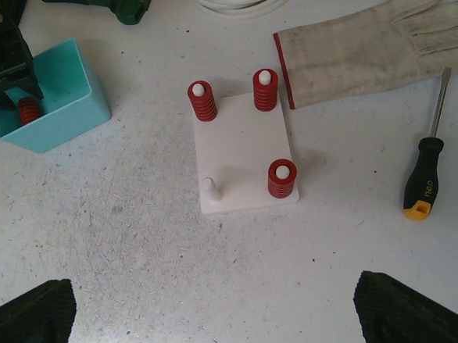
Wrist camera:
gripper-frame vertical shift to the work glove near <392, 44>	up by 6.1 centimeters
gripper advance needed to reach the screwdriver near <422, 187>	22.9 centimeters
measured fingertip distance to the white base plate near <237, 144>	31.6 centimeters
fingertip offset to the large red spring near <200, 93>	left by 1.3 centimeters / up by 0.8 centimeters / forward by 30.5 centimeters
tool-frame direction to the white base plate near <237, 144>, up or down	down
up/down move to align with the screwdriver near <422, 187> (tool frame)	down by 7.7 centimeters
